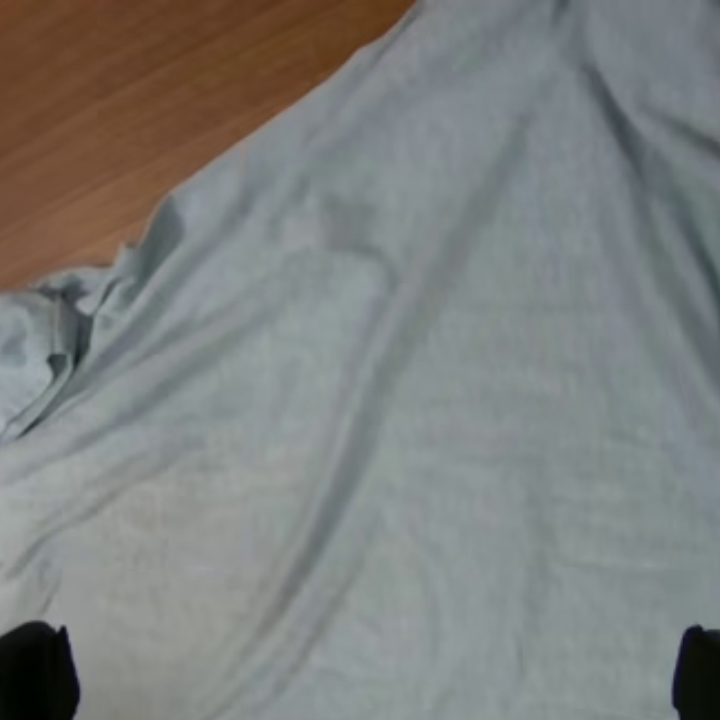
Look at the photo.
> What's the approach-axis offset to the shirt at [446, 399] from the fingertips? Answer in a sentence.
The forward offset of the shirt at [446, 399] from the gripper's fingertips along the gripper's pointing direction is 216 millimeters.
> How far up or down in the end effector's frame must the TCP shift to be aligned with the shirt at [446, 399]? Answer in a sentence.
The gripper's vertical error to the shirt at [446, 399], expressed in its own frame, is 62 millimeters down.
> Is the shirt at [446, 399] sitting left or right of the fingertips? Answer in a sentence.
In the photo, the shirt at [446, 399] is found to the right of the gripper.
